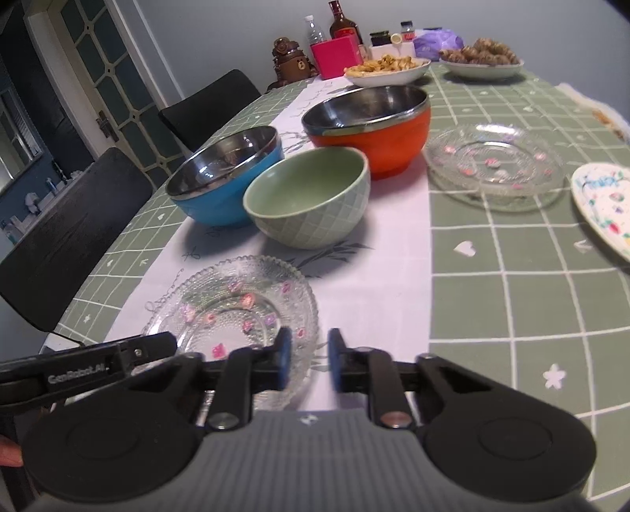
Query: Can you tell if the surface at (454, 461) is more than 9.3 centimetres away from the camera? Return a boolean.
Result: false
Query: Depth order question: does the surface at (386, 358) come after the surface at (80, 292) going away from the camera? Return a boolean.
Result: false
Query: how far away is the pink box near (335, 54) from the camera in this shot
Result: 68.1 centimetres from the camera.
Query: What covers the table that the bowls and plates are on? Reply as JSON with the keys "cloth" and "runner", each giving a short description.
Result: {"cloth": "green with a white grid pattern", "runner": "white with a printed design"}
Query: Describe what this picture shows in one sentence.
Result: A black two-jawed gripper reaches over a dining table set with colourful bowls, clear glass plates and dishes of food, with dark chairs and a door behind.
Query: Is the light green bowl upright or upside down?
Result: Upright
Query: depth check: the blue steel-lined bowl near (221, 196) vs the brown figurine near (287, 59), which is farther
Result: It's the brown figurine.
